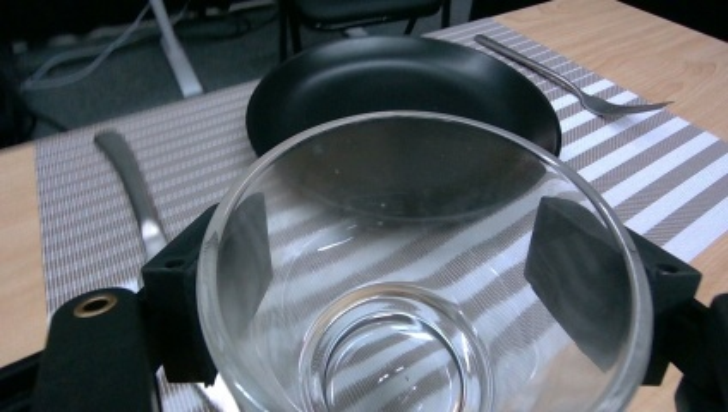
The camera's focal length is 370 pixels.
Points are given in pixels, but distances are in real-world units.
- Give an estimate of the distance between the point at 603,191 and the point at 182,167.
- Around 11.1 inches.
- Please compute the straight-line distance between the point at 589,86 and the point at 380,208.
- Roughly 11.9 inches in a straight line.
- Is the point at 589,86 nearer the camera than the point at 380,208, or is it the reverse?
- It's the point at 380,208.
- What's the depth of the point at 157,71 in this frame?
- I'd estimate 50.5 inches.
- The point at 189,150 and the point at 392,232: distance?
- The distance is about 7.5 inches.
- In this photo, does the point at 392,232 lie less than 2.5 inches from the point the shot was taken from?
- nope
